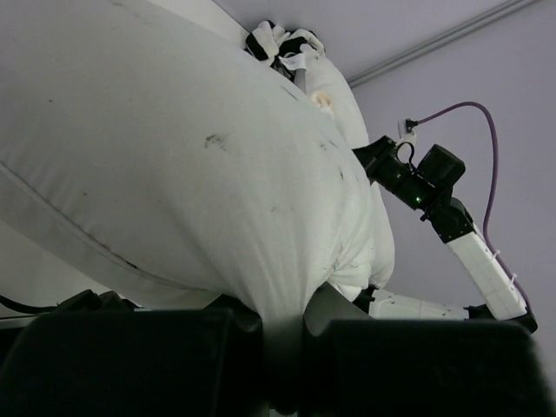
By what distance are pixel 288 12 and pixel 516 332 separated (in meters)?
1.039

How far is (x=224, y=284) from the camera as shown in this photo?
0.087m

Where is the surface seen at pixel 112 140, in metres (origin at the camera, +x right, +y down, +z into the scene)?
(-0.047, -0.019, 0.093)

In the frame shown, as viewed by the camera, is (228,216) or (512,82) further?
(512,82)

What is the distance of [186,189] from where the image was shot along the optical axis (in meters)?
0.090

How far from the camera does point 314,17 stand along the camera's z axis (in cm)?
94.6

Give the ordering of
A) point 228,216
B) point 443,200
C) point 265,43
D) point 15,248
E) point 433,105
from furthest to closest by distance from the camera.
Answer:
point 433,105
point 265,43
point 443,200
point 15,248
point 228,216

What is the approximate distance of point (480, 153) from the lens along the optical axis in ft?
3.259

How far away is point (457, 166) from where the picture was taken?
0.575 meters

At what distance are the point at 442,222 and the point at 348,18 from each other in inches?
26.83

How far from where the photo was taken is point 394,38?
1.060m

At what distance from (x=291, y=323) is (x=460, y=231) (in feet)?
1.987

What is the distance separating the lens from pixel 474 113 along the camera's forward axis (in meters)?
1.011

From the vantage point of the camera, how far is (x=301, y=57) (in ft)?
2.925

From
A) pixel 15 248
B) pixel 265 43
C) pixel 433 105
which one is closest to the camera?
pixel 15 248

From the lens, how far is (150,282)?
0.327ft

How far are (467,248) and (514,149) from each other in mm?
521

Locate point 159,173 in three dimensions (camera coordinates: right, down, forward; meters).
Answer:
(-0.033, -0.010, 0.091)

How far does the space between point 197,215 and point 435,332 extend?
0.066 m

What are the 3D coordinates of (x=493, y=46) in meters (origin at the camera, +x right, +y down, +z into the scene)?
(0.628, -0.483, 0.997)

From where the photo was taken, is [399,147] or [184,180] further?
[399,147]

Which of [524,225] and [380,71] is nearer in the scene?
[524,225]

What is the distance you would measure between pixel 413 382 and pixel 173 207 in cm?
7.2
